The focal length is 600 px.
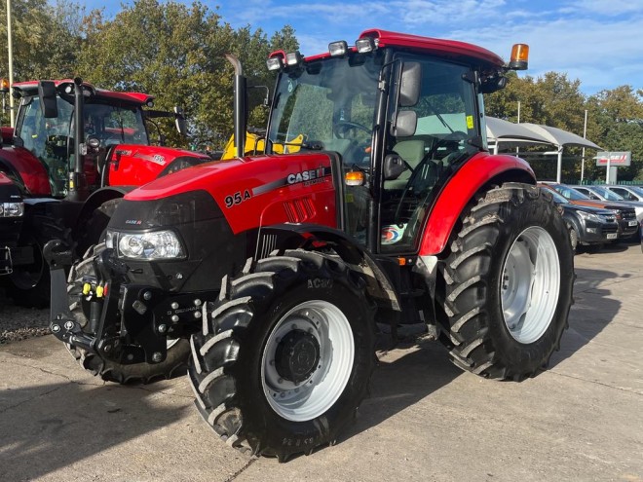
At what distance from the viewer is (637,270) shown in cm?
1128

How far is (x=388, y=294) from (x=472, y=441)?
99 cm

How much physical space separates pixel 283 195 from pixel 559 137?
89.7ft

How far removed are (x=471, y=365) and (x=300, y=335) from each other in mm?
1470

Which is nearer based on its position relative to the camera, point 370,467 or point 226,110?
point 370,467

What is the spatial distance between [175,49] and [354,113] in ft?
56.9

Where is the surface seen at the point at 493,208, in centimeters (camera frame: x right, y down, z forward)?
(123, -23, 428)

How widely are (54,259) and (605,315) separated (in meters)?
6.10

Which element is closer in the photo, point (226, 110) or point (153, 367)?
point (153, 367)

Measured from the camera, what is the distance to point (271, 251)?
140 inches

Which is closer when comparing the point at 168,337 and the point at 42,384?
the point at 168,337

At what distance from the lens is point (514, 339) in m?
4.43

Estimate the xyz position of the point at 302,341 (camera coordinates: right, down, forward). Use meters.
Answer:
(-0.11, 0.56, 3.36)

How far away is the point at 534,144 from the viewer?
27.3 meters

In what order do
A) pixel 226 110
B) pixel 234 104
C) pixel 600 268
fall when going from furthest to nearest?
pixel 226 110 > pixel 600 268 > pixel 234 104

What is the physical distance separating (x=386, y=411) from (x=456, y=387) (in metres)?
0.77

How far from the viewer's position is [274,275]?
3059mm

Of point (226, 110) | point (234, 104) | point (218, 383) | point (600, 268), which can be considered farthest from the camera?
point (226, 110)

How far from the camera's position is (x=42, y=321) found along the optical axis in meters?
6.25

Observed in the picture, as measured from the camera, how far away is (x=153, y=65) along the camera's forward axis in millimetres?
18562

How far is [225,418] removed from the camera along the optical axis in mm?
2977

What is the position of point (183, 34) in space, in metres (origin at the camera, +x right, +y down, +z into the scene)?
(-4.60, -6.90, 20.00)

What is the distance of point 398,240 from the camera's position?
4340 millimetres
